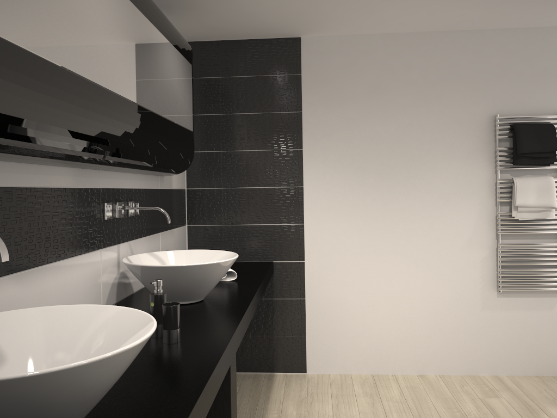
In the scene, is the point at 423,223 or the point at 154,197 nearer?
the point at 154,197

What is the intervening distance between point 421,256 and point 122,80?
256 cm

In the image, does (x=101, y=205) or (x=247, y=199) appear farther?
(x=247, y=199)

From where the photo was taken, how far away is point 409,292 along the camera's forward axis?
356 centimetres

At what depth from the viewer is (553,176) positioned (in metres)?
3.49

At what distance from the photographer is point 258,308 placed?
3639 mm

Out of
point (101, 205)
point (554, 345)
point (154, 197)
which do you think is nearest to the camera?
point (101, 205)

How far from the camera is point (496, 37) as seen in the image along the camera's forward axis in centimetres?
351

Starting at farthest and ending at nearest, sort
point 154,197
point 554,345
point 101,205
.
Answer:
point 554,345 > point 154,197 > point 101,205

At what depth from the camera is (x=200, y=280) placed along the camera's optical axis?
2.20 m

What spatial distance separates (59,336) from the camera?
131 centimetres

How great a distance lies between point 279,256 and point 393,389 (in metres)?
1.21

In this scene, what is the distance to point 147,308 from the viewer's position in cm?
221

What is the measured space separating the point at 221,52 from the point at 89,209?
197cm

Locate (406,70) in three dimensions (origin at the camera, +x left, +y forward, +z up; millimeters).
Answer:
(-941, 3557, 904)

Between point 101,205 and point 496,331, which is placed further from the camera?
point 496,331

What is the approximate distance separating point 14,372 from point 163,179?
6.53 feet

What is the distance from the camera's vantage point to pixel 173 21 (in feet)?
10.6

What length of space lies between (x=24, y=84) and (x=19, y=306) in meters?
0.77

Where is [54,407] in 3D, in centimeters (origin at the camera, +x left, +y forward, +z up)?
(44, 94, -42)

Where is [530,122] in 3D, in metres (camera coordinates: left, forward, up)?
(-1.81, 3.46, 0.51)

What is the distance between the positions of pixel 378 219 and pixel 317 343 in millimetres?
1035

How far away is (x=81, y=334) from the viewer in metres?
1.31
